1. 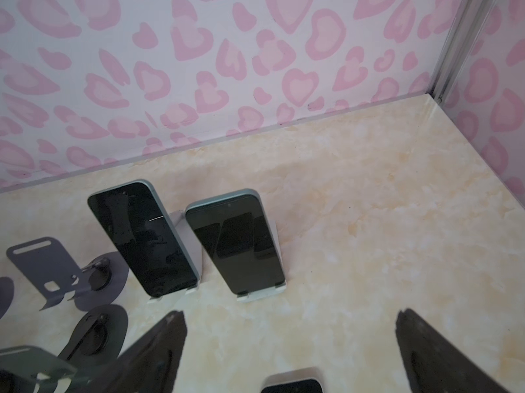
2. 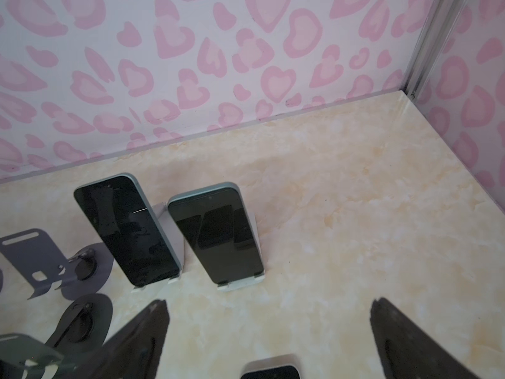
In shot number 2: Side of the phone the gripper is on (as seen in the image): right
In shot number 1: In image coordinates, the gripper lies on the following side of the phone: right.
